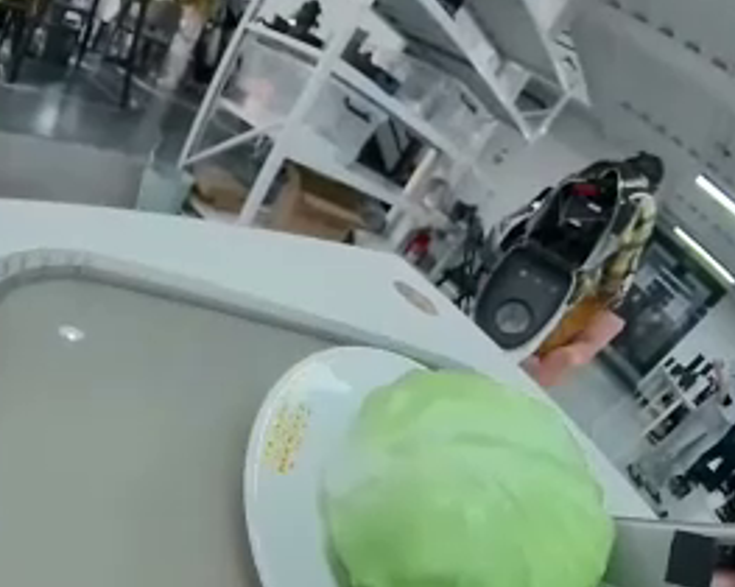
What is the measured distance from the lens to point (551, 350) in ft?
6.487

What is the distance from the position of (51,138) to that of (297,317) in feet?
5.870

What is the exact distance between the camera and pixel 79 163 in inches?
59.79

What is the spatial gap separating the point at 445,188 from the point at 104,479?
10.452 ft

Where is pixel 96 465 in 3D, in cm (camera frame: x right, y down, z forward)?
(-8.2, 5.0, 10.5)

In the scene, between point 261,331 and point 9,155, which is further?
point 9,155

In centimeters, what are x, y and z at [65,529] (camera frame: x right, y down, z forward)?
(-8.0, 6.0, 8.3)

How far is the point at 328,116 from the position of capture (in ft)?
5.643

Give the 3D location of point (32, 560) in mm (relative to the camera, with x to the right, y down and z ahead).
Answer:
(-83, 63, 71)

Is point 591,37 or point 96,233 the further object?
point 591,37

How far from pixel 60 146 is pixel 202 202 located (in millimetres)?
676

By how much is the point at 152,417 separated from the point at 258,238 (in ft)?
0.738

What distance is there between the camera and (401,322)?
366 millimetres

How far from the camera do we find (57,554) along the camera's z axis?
3.02 inches

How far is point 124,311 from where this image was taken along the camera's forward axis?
0.172 m

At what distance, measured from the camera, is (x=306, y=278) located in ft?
1.064

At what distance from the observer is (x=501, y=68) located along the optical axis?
9.952 feet

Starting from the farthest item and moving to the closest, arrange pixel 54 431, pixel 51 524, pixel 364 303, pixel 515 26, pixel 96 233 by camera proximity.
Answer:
pixel 515 26 → pixel 364 303 → pixel 96 233 → pixel 54 431 → pixel 51 524

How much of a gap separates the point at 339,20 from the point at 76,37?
2.394 metres

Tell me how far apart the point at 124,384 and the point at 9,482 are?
58mm

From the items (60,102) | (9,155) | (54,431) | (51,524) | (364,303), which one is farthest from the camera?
(60,102)

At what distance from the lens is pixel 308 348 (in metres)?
0.238

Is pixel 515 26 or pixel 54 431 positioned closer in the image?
pixel 54 431
